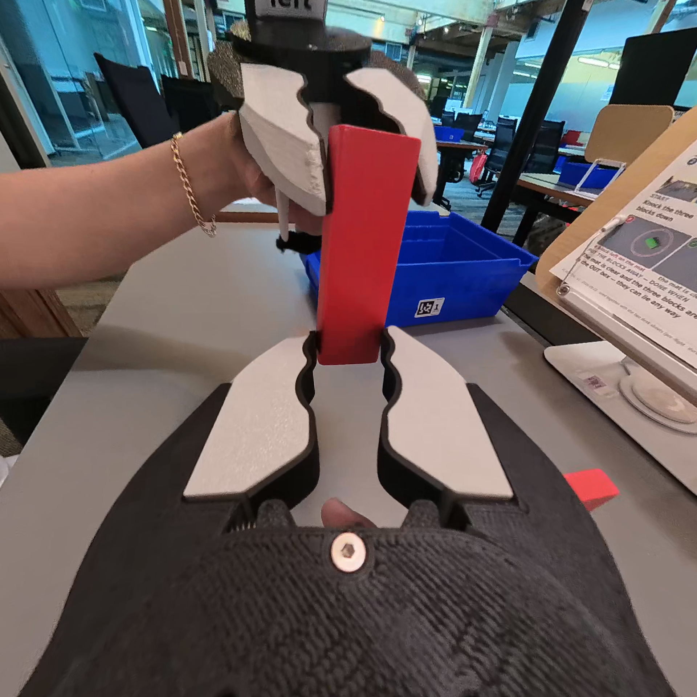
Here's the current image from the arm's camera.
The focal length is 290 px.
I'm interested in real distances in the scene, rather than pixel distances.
The distance from the point at (522, 386) to the point at (399, 63) is 13.1 inches.
Relative to the camera, the point at (340, 399) sits at a depth of 12.1 inches.
The distance between the camera and the point at (522, 386) comes out to 13.9 inches.
Of the point at (149, 277) and the point at (563, 624), the camera is closer to the point at (563, 624).
The camera's distance to the point at (609, 34) is greater than its distance to the point at (399, 63) by 186.1 inches.
From where the picture was taken, the point at (652, 516) is about 9.7 inches away.
